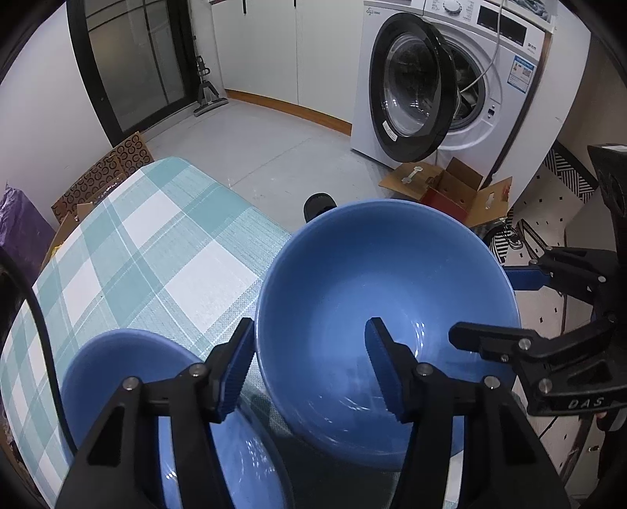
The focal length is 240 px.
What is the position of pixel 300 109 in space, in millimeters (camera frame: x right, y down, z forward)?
(-66, -866, 1186)

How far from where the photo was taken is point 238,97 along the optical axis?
142.2 cm

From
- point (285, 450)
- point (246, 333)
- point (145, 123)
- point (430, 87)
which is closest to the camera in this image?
point (246, 333)

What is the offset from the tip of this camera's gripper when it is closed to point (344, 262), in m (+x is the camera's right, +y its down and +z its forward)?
(0.024, -0.033, 0.043)

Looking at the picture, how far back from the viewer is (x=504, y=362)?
3.39 inches

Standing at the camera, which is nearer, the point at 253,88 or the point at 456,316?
the point at 456,316

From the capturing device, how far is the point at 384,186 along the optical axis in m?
0.73

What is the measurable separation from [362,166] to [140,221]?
3.082ft

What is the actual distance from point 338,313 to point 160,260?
20.4 cm

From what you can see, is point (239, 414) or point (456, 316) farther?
point (456, 316)

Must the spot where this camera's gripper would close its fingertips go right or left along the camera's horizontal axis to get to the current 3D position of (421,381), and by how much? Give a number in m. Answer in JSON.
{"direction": "right", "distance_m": 0.038}

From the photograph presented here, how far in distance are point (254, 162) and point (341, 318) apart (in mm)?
1019

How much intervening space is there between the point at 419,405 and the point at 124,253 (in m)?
0.33

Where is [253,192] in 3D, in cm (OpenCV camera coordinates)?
(-23.2, -27.1, 91.4)

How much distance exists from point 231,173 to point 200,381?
1.05m

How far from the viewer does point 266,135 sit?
45.05 inches

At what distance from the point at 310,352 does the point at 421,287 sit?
10.1cm

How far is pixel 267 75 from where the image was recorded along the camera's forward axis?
1108mm

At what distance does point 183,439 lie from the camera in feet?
0.14

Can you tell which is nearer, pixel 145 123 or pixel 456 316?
pixel 456 316

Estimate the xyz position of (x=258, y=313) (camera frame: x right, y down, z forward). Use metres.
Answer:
(-0.027, 0.027, 0.117)

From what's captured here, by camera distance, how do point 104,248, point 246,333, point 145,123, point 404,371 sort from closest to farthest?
point 404,371
point 246,333
point 104,248
point 145,123

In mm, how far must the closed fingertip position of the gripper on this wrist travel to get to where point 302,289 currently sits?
29

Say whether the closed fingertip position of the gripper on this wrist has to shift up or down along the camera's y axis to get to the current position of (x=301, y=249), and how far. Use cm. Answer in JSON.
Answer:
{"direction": "up", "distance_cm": 4.1}

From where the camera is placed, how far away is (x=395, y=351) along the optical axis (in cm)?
8.8

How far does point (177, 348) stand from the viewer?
0.10m

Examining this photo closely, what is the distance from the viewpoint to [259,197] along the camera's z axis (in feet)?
2.94
